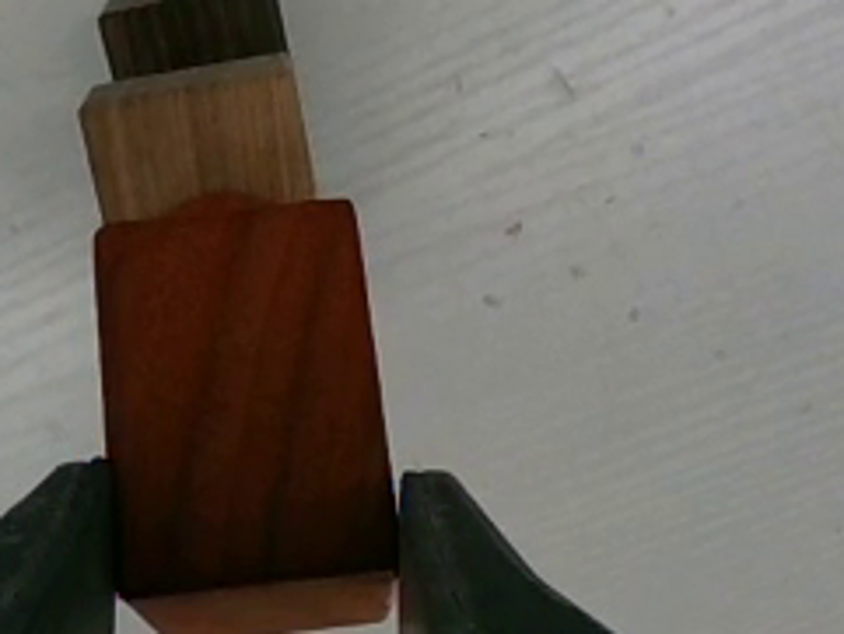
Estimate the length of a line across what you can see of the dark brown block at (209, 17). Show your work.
Actual size ~ 2.9 cm
Edges: (104, 39), (279, 4)
Size in pixels = sqrt((279 - 104)**2 + (39 - 4)**2) = 178 px
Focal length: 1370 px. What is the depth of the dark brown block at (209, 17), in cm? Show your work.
Depth = focal length * actual size / size in pixels = 1370 * 2.9 / 178 = 22.3 cm
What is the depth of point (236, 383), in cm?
14.8
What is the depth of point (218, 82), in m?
0.19
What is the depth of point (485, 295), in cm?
27.5
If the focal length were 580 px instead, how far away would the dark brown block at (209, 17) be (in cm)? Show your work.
Depth = focal length * actual size / size in pixels = 580 * 2.9 / 178 = 9.4 cm
